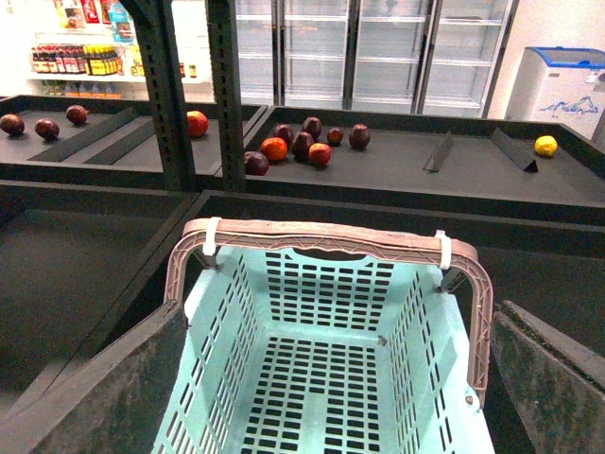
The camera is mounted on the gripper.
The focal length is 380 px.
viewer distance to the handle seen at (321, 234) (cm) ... 33.2
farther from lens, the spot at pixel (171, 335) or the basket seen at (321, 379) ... basket seen at (321, 379)
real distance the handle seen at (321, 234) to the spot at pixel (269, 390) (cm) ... 29.4
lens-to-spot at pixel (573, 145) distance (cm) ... 135.3
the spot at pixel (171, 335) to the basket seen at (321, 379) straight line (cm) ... 48.7
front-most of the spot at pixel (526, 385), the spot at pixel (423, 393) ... spot at pixel (526, 385)
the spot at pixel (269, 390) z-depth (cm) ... 52.0
